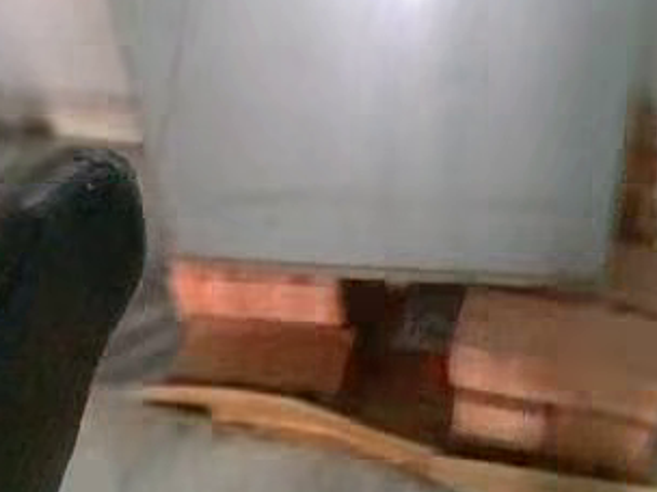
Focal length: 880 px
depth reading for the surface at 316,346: 1027 mm
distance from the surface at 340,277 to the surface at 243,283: 115 mm
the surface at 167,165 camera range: 914 mm
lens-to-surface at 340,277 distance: 1001 mm
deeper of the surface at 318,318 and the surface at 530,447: the surface at 318,318
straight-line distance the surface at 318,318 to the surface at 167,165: 260 mm
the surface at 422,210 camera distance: 901 mm
